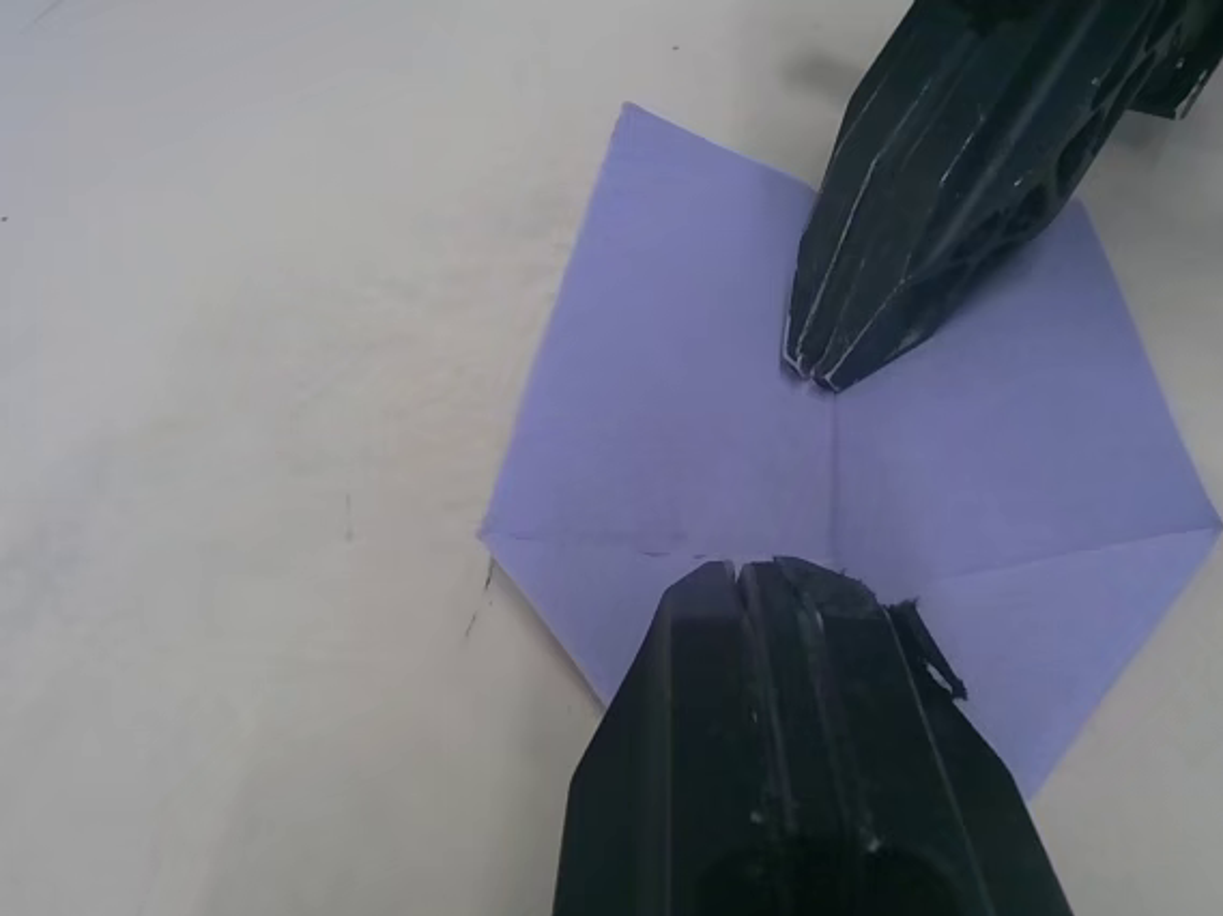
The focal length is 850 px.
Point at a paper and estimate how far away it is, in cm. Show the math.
Location: (1004, 482)
Endpoints: (530, 384), (1216, 535)
Apparent size = sqrt((1216 - 530)^2 + (535 - 384)^2) = 702 px
True size ≈ 8.8 cm
Distance = focal length * true size / apparent size = 850 * 8.8 / 702 = 10.7 cm
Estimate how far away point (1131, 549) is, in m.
0.10
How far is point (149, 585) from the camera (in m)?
0.11
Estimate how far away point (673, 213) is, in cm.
13.1
